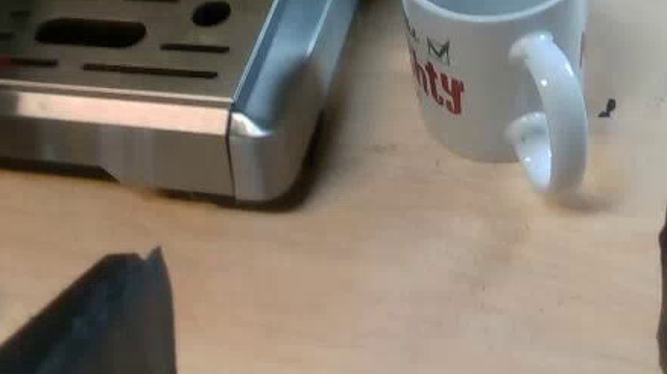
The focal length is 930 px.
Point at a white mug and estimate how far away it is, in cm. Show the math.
Position in the image: (497, 34)
Endpoints: (407, 40), (582, 45)
Apparent size = sqrt((582 - 407)^2 + (45 - 40)^2) = 175 px
True size ≈ 7.5 cm
Depth = focal length * true size / apparent size = 930 * 7.5 / 175 = 39.9 cm
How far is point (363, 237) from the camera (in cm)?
41.4
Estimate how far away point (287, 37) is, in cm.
43.0
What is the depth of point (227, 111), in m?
0.400
